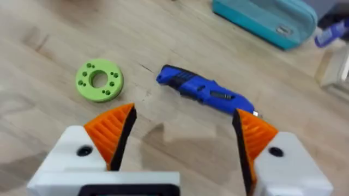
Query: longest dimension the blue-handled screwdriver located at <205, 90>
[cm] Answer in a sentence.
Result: The estimated length of the blue-handled screwdriver located at <205, 90> is 20.6 centimetres.
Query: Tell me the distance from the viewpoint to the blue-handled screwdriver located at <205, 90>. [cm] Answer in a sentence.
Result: The camera depth at the blue-handled screwdriver located at <205, 90> is 38.8 centimetres.
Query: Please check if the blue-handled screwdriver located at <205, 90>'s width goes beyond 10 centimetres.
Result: No
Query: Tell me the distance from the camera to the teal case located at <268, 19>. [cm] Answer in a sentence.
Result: From the lens, the teal case located at <268, 19> is about 43.7 centimetres away.
